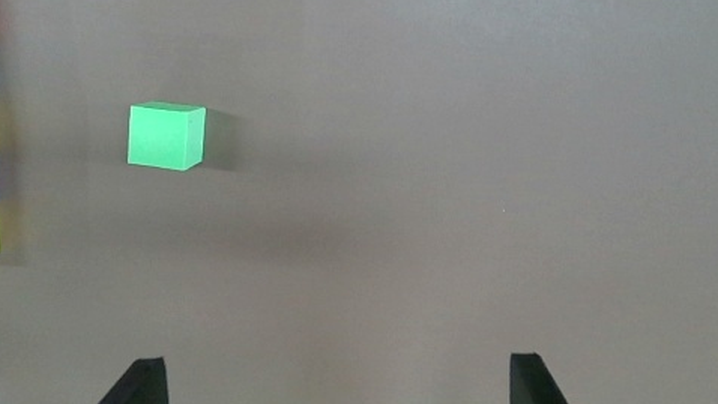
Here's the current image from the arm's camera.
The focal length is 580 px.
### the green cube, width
74 mm

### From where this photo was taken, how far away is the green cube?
591 mm

